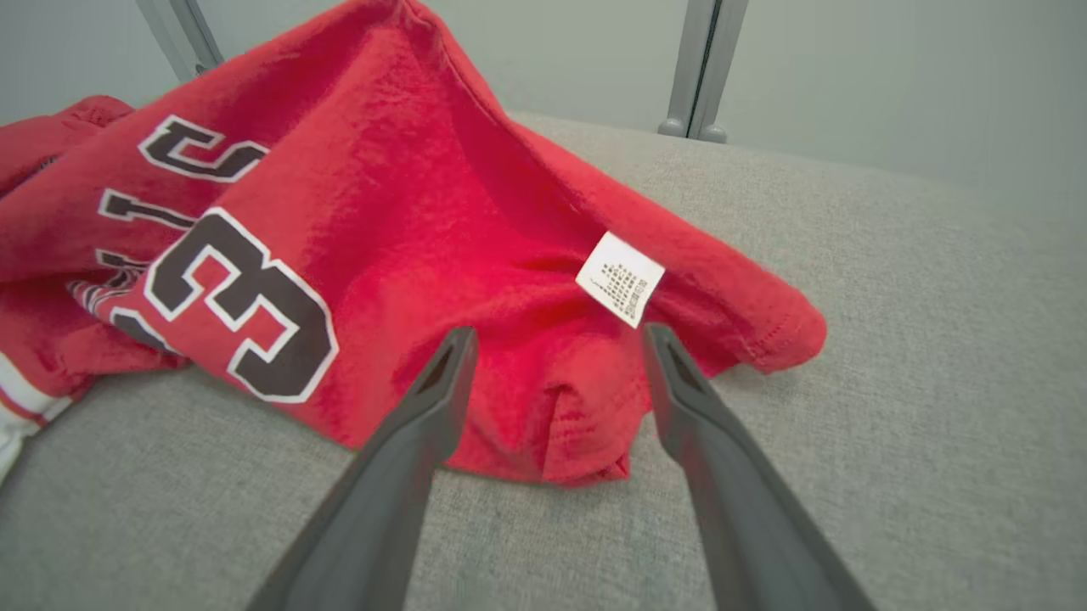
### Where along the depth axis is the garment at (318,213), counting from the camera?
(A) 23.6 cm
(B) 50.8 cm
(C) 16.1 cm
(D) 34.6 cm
(C)

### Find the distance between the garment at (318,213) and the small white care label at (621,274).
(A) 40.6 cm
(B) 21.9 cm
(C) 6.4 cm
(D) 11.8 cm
(D)

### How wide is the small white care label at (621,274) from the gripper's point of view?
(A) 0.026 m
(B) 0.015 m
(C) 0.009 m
(A)

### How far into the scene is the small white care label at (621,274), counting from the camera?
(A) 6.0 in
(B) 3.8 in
(A)

